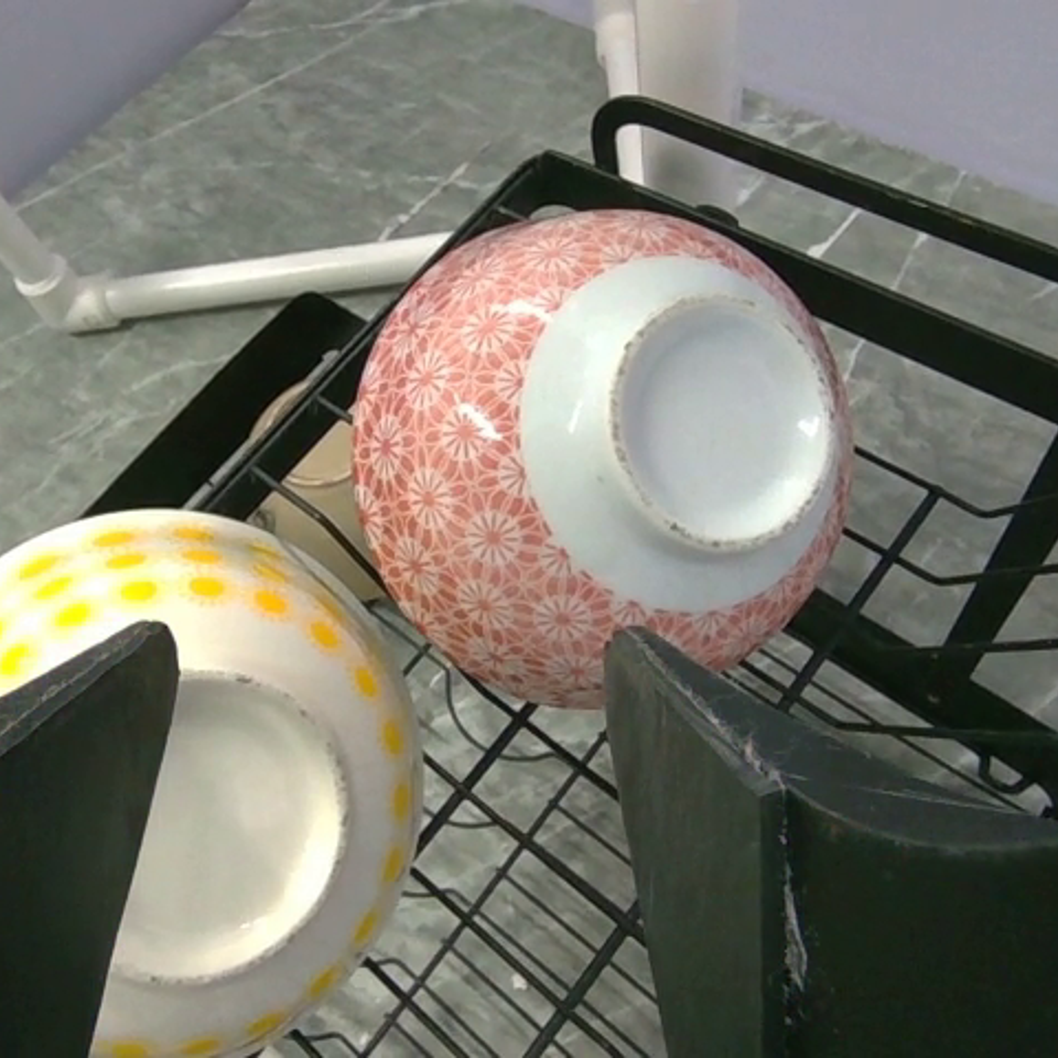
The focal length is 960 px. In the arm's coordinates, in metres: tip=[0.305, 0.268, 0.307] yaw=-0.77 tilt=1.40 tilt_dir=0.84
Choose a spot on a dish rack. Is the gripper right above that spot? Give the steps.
Dish rack: at (501, 970)
Where the gripper would land: (574, 913)
Error right in the image ~ -0.031 m
Error up in the image ~ -0.021 m
Image right, in the arm's axes = (cos(yaw), sin(yaw)) = (cos(-0.77), sin(-0.77)) = (0.718, -0.696)
Image up, in the arm's axes = (-sin(yaw), cos(yaw)) = (0.696, 0.718)
Move = error right * image right + error up * image up = -0.031 * (0.718, -0.696) + (-0.021) * (0.696, 0.718) = (-0.037, 0.006) m
New position = tip + move = (0.305, 0.268) + (-0.037, 0.006) = (0.268, 0.274) m
Distance to move = sqrt((-0.037)**2 + 0.006**2) = 0.037 m
Lined up (within 0.02 m)? 0.037 >= 0.02, so no
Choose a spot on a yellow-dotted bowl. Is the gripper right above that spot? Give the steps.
Yellow-dotted bowl: at (287, 787)
Where the gripper would land: (574, 913)
Error right in the image ~ -0.026 m
Error up in the image ~ -0.014 m (measured in the arm's xy plane; from this camera angle, the point appears above the landing spot)
Image right, in the arm's axes = (cos(yaw), sin(yaw)) = (cos(-0.77), sin(-0.77)) = (0.718, -0.696)
Image up, in the arm's axes = (-sin(yaw), cos(yaw)) = (0.696, 0.718)
Move = error right * image right + error up * image up = -0.026 * (0.718, -0.696) + (-0.014) * (0.696, 0.718) = (-0.028, 0.008) m
New position = tip + move = (0.305, 0.268) + (-0.028, 0.008) = (0.277, 0.276) m
Distance to move = sqrt((-0.028)**2 + 0.008**2) = 0.029 m
Lined up (within 0.02 m)? 0.029 >= 0.02, so no
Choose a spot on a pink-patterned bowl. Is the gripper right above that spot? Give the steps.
Pink-patterned bowl: at (605, 413)
Where the gripper would land: (574, 913)
Error right in the image ~ 0.037 m
Error up in the image ~ 0.043 m
Image right, in the arm's axes = (cos(yaw), sin(yaw)) = (cos(-0.77), sin(-0.77)) = (0.718, -0.696)
Image up, in the arm's axes = (-sin(yaw), cos(yaw)) = (0.696, 0.718)
Move = error right * image right + error up * image up = 0.037 * (0.718, -0.696) + 0.043 * (0.696, 0.718) = (0.056, 0.005) m
New position = tip + move = (0.305, 0.268) + (0.056, 0.005) = (0.361, 0.273) m
Distance to move = sqrt(0.056**2 + 0.005**2) = 0.056 m
Lined up (within 0.02 m)? 0.056 >= 0.02, so no
